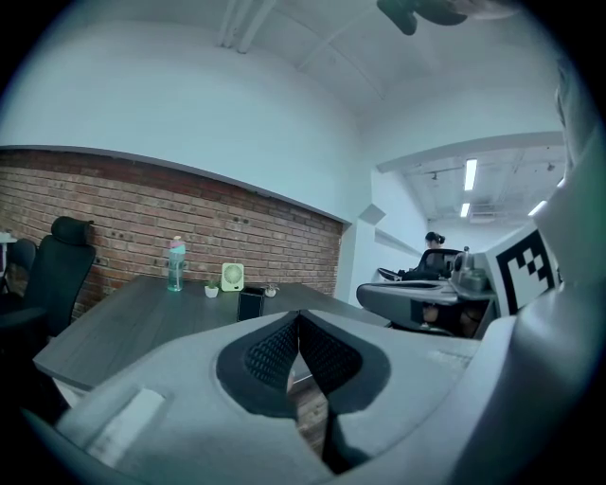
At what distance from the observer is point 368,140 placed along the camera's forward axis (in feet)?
5.282

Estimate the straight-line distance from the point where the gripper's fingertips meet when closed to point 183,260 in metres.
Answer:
0.803

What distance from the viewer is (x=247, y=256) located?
101.0 cm

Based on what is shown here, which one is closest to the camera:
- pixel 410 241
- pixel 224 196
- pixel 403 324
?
pixel 403 324

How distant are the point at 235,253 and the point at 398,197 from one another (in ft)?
9.754

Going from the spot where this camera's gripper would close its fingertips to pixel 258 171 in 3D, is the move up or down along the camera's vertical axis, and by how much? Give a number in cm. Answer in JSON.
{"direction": "up", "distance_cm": 53.2}

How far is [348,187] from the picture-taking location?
1.476 metres

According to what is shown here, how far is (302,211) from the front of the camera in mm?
1293

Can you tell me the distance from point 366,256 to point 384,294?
1606 mm

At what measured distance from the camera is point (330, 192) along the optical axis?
131.3 cm

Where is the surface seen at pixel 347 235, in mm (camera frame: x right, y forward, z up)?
(506, 1537, 63)

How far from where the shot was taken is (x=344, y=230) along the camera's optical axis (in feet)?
5.199

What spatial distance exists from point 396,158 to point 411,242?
2.441 m

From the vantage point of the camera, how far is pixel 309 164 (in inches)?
45.77

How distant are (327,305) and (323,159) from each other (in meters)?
1.259

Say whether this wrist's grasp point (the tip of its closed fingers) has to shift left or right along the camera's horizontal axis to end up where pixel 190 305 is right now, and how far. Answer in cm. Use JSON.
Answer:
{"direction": "left", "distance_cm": 48.3}

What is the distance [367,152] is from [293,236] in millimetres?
1515

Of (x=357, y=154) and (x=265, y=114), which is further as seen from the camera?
(x=357, y=154)

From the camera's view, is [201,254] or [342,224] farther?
[342,224]

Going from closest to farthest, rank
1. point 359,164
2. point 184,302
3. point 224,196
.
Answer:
point 184,302
point 224,196
point 359,164

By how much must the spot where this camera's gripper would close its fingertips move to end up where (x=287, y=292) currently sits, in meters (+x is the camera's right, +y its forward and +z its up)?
(-0.112, 0.849, -0.303)

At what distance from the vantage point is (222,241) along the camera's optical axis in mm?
904

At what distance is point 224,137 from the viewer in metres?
0.757

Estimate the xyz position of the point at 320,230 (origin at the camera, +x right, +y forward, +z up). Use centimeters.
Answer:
(18.4, 142.4, 10.6)

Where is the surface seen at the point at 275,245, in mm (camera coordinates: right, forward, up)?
(-220, 1139, -38)

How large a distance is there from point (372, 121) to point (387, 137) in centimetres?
45.4
